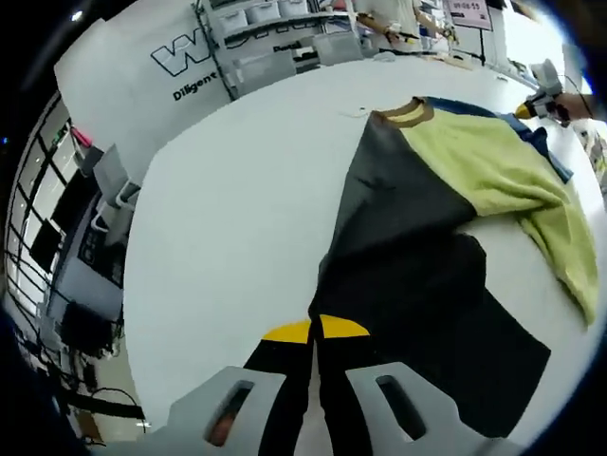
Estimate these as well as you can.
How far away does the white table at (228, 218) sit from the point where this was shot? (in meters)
Close to 0.207 meters.

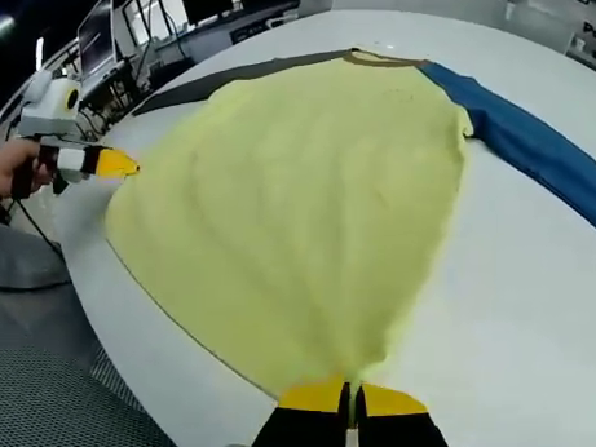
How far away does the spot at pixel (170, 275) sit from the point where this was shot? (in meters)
Close to 0.178 meters.

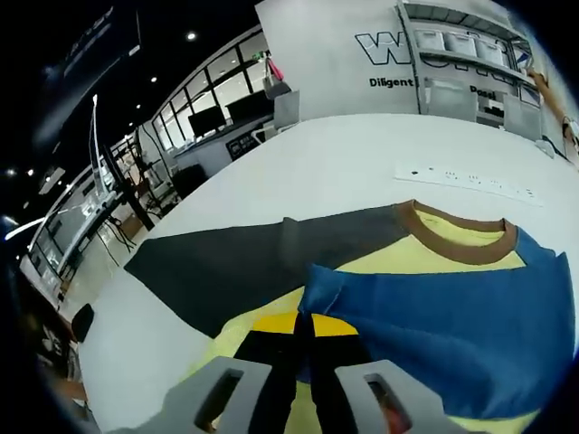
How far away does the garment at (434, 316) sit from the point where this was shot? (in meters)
Close to 0.093 meters.

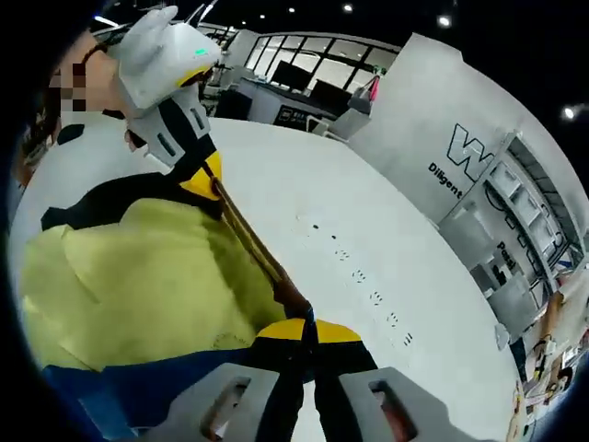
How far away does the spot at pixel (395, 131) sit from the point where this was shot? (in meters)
Close to 2.015 meters.

